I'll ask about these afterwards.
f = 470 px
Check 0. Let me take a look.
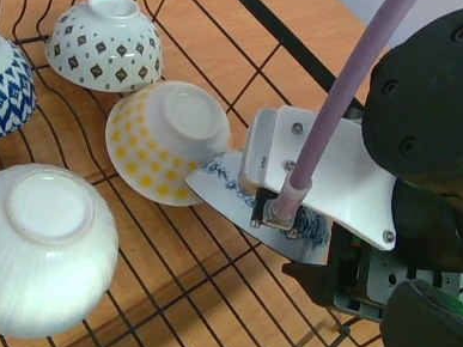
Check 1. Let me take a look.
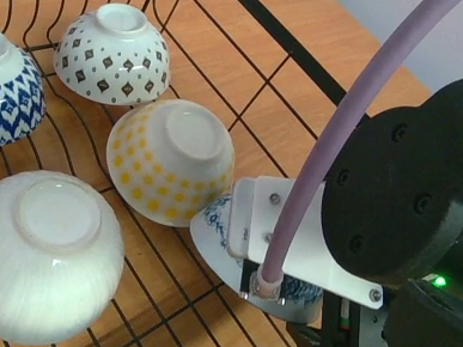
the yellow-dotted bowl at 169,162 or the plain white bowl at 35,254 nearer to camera plain white bowl
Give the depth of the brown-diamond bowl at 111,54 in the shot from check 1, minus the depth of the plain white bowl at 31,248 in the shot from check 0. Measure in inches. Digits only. 5.5
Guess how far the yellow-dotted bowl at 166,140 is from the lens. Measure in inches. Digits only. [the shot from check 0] 14.4
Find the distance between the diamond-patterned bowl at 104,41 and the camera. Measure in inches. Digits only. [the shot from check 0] 15.9
